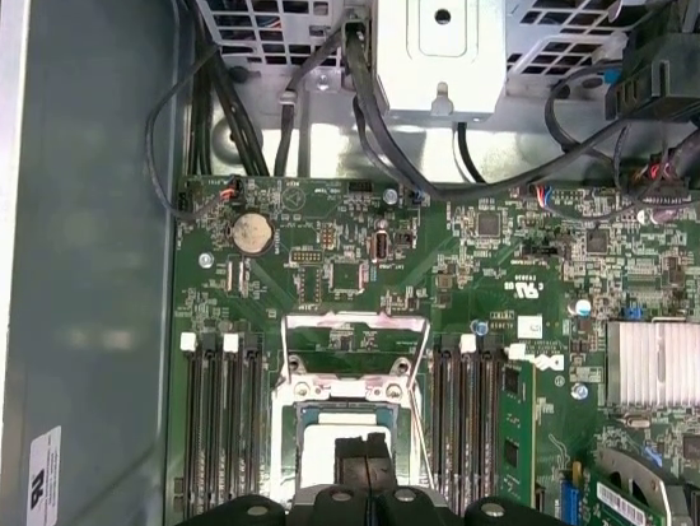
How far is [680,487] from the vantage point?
19.9 cm

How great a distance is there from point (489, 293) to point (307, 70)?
15.1 centimetres

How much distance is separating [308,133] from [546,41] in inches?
4.99

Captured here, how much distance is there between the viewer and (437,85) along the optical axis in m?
0.185

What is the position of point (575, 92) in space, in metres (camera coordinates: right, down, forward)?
(0.128, -0.097, 0.288)

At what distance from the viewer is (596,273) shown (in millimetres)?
268

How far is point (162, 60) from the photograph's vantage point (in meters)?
0.236

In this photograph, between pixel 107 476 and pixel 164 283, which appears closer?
pixel 107 476

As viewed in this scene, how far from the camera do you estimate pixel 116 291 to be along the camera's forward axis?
0.631ft

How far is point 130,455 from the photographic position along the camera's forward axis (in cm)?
21.0

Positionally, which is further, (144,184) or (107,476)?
(144,184)

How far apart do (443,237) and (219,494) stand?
17.2cm

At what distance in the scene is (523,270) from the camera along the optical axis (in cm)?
26.6

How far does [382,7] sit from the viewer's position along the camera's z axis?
18.5cm

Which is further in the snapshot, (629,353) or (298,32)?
(629,353)

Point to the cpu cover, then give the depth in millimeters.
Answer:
[349,325], 259 millimeters

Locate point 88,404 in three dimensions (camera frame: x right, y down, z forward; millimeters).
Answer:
(-90, 49, 171)

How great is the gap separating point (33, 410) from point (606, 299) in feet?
0.849
